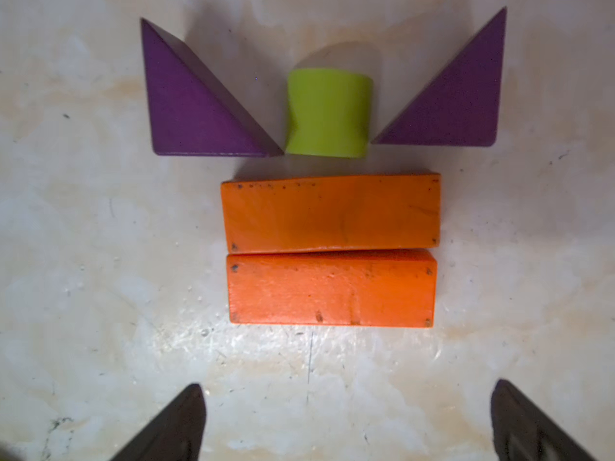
Is the green stub at (327, 93) inside 58 mm of the manipulator's finger tips?

No

gripper has to go right for the purple triangle at (450, 115)?

Yes

Give the straight-line distance between the orange bar at (369, 287) and the tool tip. Give it in mm.

54 mm.

How far above or below the gripper's pointing line is the purple triangle at (450, 115) in the wrist camera image? Give it in mm.

Nudge it 68 mm up.

